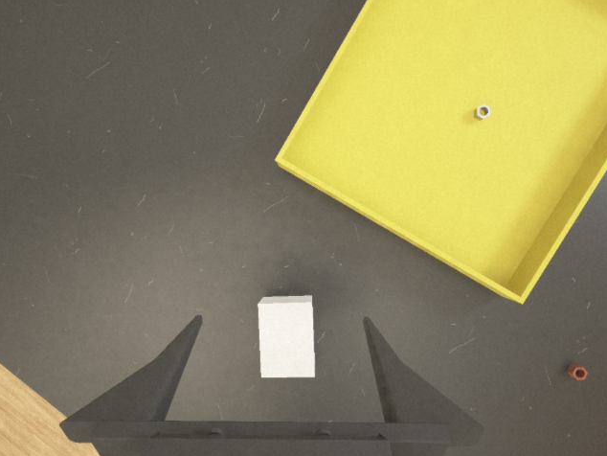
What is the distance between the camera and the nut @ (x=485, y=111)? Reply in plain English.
Its depth is about 223 mm.
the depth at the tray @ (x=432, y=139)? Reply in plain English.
It's roughly 227 mm from the lens.
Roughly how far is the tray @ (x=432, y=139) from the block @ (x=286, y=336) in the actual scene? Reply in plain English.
Close to 188 mm.
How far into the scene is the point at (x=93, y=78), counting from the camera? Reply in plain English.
Looks like 243 mm.
